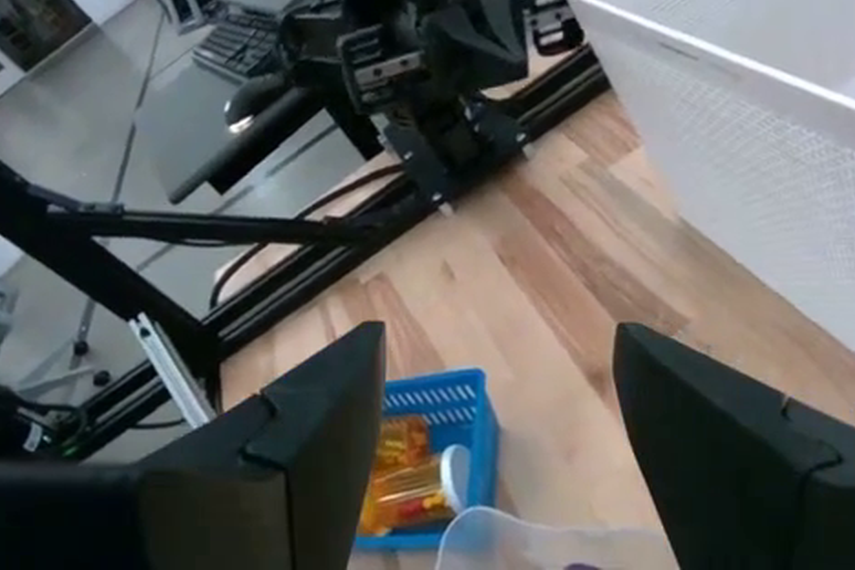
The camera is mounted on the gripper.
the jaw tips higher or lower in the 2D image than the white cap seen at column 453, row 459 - Higher.
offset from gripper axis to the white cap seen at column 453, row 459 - Left by 5 mm, down by 210 mm.
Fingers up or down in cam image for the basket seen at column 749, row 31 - Up.
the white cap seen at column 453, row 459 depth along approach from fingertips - 214 mm.
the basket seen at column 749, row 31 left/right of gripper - Right.
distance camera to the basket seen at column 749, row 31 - 424 mm.
